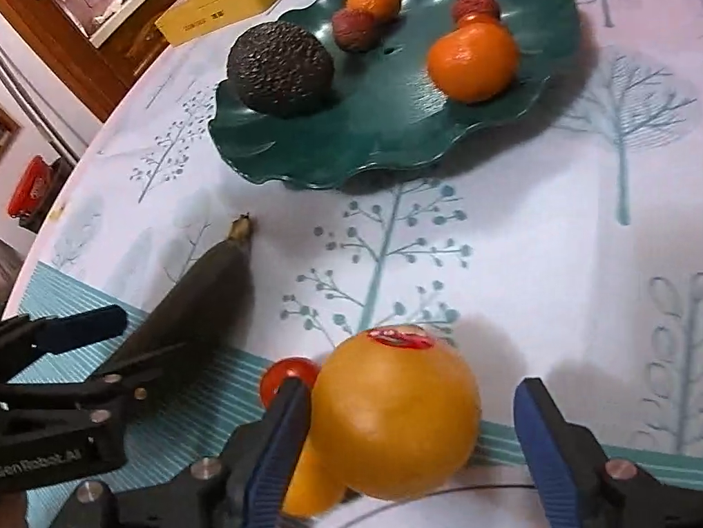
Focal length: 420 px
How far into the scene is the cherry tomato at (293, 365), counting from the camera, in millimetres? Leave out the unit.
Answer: 145
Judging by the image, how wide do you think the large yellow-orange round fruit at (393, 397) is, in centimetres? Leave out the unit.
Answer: 4.5
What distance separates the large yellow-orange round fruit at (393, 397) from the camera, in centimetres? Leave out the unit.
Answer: 10.1
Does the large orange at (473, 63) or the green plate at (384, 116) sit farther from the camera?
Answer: green plate
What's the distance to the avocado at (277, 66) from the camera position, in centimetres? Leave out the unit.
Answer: 20.5
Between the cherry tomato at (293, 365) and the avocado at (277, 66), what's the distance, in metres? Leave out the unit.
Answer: 0.163
